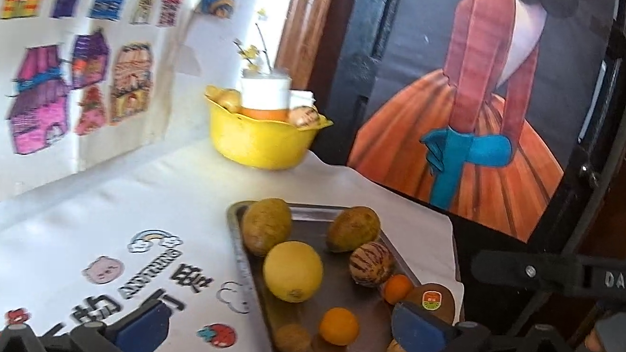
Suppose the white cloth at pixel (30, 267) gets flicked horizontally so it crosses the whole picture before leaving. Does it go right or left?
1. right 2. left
1
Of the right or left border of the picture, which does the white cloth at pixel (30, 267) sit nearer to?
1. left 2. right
1
